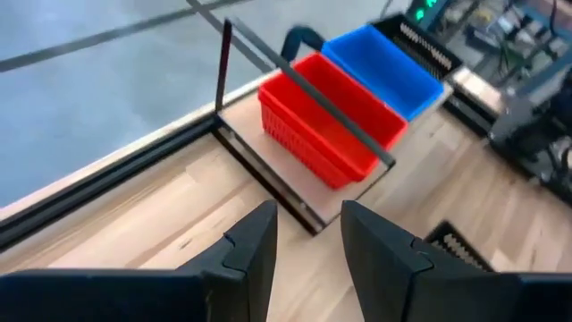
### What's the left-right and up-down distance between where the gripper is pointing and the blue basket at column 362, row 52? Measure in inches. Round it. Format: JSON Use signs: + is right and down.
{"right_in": 4, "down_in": -3}

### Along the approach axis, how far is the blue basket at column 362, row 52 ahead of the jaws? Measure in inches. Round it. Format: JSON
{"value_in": 16}

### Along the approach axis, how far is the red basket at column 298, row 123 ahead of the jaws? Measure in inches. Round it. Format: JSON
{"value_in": 8}

